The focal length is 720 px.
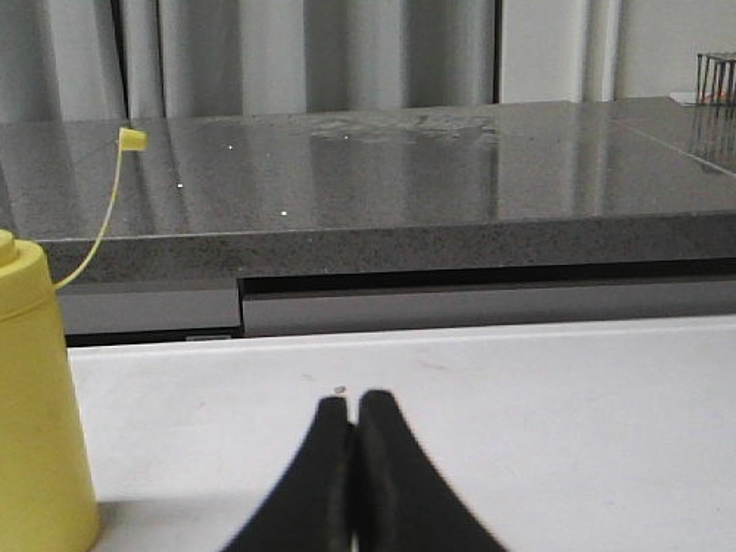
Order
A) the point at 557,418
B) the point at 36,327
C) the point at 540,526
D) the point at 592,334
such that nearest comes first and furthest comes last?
the point at 36,327
the point at 540,526
the point at 557,418
the point at 592,334

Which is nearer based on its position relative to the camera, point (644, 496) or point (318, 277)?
point (644, 496)

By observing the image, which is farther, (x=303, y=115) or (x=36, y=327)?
(x=303, y=115)

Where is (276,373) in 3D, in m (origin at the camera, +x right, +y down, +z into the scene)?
(-0.071, 0.075, 0.559)

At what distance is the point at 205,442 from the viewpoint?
47.8 centimetres

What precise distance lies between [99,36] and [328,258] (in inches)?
28.43

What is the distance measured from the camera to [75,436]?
0.370 metres

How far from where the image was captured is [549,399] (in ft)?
1.675

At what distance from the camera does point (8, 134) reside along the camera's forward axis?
3.387 ft

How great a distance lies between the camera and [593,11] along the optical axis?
3.686ft

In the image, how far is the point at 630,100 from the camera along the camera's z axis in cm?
113.1

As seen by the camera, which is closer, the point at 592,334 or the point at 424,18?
the point at 592,334

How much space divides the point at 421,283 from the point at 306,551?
0.557 meters

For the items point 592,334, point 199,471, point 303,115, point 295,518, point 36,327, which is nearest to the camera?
point 295,518

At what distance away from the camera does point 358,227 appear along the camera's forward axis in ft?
1.931

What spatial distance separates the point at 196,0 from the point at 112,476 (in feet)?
2.833

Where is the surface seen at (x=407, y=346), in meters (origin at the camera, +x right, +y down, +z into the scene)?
(0.032, 0.057, 0.592)

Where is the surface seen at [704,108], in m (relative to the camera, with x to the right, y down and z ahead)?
(0.482, -0.241, 1.049)

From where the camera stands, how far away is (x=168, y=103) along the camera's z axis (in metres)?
1.140

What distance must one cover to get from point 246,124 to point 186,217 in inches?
18.39

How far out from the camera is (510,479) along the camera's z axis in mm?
432

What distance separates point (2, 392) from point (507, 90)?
39.06 inches

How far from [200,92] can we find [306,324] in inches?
26.13
